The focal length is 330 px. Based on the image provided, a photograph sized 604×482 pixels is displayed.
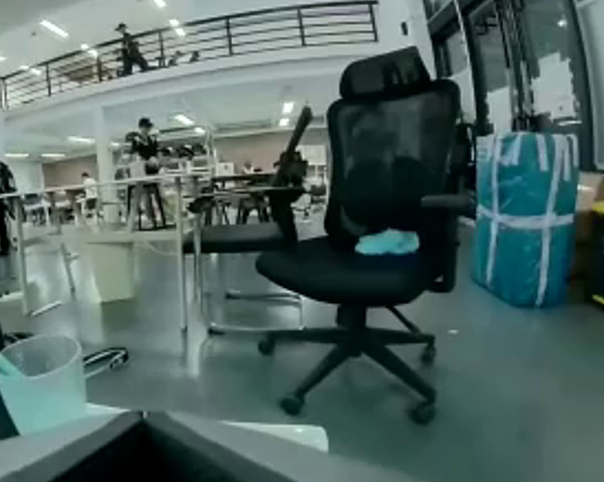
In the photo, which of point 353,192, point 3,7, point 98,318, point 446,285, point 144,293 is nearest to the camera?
point 446,285

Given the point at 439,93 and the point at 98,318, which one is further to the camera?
the point at 98,318

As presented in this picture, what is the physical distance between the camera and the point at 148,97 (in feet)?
15.304

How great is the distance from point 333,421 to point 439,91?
3.527 ft

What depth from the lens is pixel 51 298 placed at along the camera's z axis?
1664 millimetres

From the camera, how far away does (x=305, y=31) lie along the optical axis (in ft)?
17.012

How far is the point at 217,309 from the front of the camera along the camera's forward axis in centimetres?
171.4

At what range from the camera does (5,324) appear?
4.088 feet

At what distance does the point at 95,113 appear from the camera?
4516 millimetres

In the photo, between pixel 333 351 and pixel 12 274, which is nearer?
pixel 333 351

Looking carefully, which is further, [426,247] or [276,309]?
[276,309]

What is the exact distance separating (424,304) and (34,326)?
2054mm

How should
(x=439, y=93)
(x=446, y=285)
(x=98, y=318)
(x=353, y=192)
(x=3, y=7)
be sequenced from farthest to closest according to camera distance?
(x=3, y=7)
(x=98, y=318)
(x=353, y=192)
(x=439, y=93)
(x=446, y=285)

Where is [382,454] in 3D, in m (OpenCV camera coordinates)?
(0.250, 0.549, 0.849)

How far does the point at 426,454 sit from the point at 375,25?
238.96 inches

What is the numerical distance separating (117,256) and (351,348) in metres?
1.330

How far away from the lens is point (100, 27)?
481.8 centimetres

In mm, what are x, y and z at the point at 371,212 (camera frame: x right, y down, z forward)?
(247, -100, 1257)

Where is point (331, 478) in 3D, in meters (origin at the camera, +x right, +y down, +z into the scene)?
(0.011, 0.056, 0.075)

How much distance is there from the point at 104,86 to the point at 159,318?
468.3cm

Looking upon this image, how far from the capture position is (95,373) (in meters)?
1.005

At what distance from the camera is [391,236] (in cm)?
111.2

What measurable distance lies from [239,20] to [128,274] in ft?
16.587
